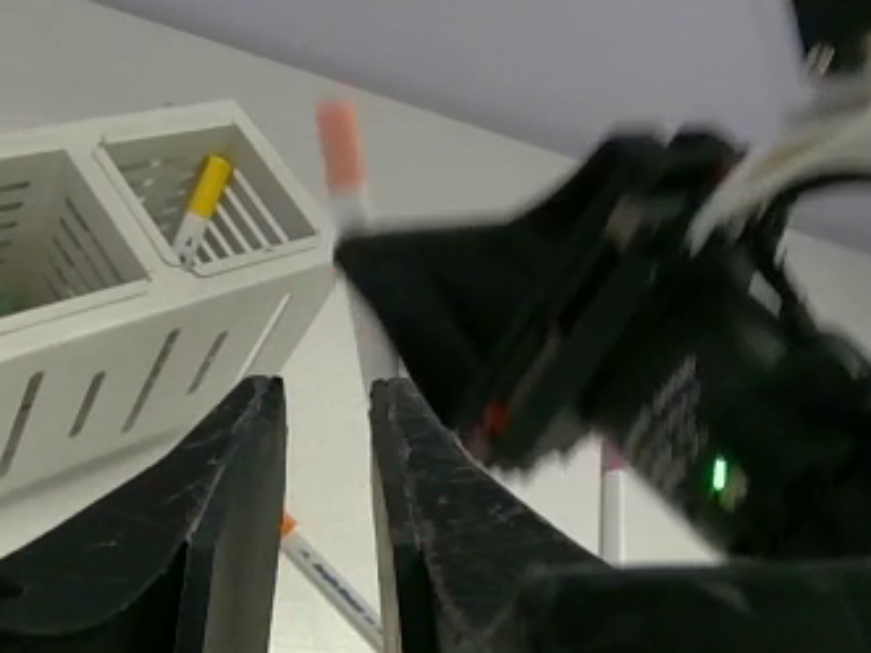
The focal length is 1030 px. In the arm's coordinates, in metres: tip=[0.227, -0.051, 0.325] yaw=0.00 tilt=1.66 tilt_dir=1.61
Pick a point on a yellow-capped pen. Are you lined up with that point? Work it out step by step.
Yellow-capped pen: at (213, 177)
Where the gripper would land if lowered straight down: below the image
Error right in the image: about 0.023 m
Error up in the image: about 0.294 m
Image right, in the arm's axes = (cos(yaw), sin(yaw)) = (cos(0.00), sin(0.00)) = (1.000, 0.000)
Image up, in the arm's axes = (-sin(yaw), cos(yaw)) = (0.000, 1.000)
Move = error right * image right + error up * image up = 0.023 * (1.000, 0.000) + 0.294 * (0.000, 1.000) = (0.023, 0.294) m
Target = tip + move = (0.227, -0.051) + (0.023, 0.294) = (0.250, 0.243) m
Distance to move = sqrt(0.023^2 + 0.294^2) = 0.295 m
Lined up (within 0.02 m)? 0.295 >= 0.02, so no
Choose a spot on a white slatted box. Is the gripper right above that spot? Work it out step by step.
White slatted box: at (9, 287)
Where the gripper would land if lowered straight down: below the image
Error right in the image: about -0.052 m
Error up in the image: about 0.251 m
Image right, in the arm's axes = (cos(yaw), sin(yaw)) = (cos(0.00), sin(0.00)) = (1.000, 0.000)
Image up, in the arm's axes = (-sin(yaw), cos(yaw)) = (0.000, 1.000)
Move = error right * image right + error up * image up = -0.052 * (1.000, 0.000) + 0.251 * (0.000, 1.000) = (-0.052, 0.251) m
Target = tip + move = (0.227, -0.051) + (-0.052, 0.251) = (0.175, 0.200) m
Distance to move = sqrt((-0.052)^2 + 0.251^2) = 0.256 m
Lined up (within 0.02 m)? 0.256 >= 0.02, so no
